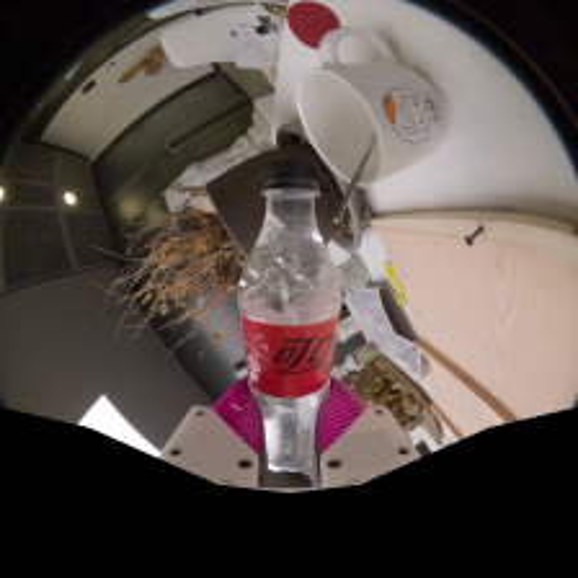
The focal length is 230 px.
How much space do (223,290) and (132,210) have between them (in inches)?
118.30

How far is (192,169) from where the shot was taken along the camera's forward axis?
173.8cm

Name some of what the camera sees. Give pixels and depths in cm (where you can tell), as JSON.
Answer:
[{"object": "clear plastic bottle", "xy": [287, 323]}, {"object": "white cup", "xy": [344, 117], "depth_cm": 13.8}, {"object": "red label", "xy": [287, 344]}]

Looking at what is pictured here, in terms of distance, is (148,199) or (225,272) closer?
(225,272)

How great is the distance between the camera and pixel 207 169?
5.792 feet

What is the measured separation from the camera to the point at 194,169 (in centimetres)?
174.1

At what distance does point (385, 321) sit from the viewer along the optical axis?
0.54 m

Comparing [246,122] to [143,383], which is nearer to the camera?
[143,383]

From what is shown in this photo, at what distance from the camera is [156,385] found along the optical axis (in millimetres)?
1893

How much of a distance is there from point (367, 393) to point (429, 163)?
79.2 centimetres

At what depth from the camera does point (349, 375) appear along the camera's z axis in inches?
37.95

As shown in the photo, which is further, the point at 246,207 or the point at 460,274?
the point at 246,207

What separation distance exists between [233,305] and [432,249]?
7.921ft

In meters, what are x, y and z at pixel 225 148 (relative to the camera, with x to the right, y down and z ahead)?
(-0.820, -1.768, 2.377)

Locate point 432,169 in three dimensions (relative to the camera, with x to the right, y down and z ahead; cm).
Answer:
(12.9, -10.8, 15.3)

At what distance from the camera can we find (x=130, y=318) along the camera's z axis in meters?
2.10

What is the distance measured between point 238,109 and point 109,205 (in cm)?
229.1

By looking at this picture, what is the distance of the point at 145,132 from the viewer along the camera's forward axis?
2.15 metres
